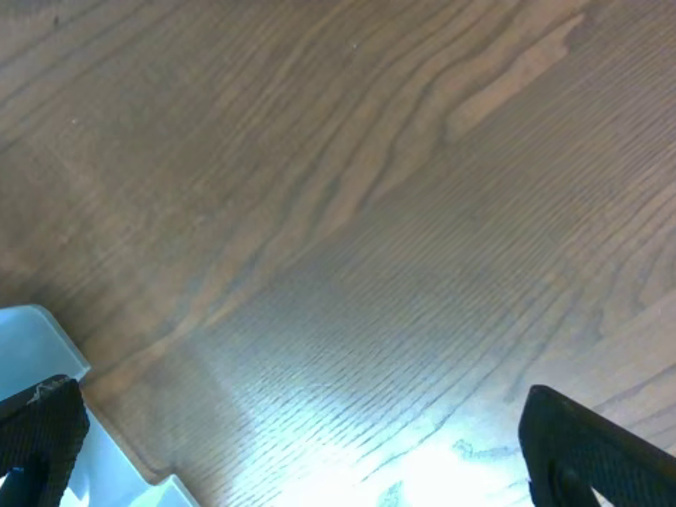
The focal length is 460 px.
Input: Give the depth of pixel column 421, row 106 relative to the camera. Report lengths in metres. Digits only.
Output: 0.322
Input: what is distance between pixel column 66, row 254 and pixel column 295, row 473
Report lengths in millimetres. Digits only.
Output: 236
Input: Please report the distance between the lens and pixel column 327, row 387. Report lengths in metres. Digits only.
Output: 0.337
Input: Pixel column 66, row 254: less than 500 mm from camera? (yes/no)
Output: yes
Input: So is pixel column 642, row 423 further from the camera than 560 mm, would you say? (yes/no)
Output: no
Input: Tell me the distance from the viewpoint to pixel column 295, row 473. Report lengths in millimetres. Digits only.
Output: 342
